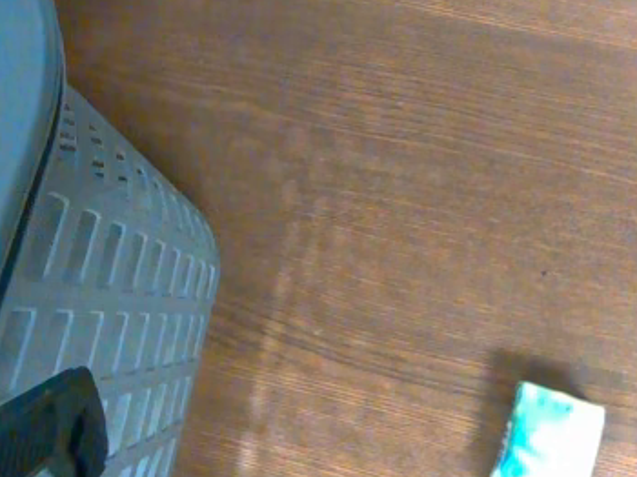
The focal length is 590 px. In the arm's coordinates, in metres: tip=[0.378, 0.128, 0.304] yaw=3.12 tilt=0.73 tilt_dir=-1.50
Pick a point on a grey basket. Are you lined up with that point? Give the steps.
Grey basket: pixel (17, 250)
Where the gripper would land if lowered vertically: (434, 365)
Error right in the image ≈ -0.103 m
Error up in the image ≈ 0.033 m
Image right, in the arm's axes = (cos(yaw), sin(yaw)) = (cos(3.12), sin(3.12)) = (-1.000, 0.022)
Image up, in the arm's axes = (-sin(yaw), cos(yaw)) = (-0.022, -1.000)
Move = error right · image right + error up · image up = -0.103 · (-1.000, 0.022) + 0.033 · (-0.022, -1.000) = (0.102, -0.035) m
Goal = tip + move = (0.378, 0.128) + (0.102, -0.035) = (0.480, 0.093) m
Distance to move = √(0.102² + (-0.035)²) = 0.108 m
Lined up (within 0.02 m)? 0.108 ≥ 0.02, so no
